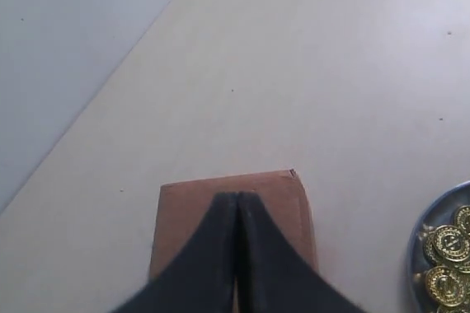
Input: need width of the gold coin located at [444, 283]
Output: ~3.3 centimetres
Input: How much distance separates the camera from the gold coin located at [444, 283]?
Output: ~36.8 centimetres
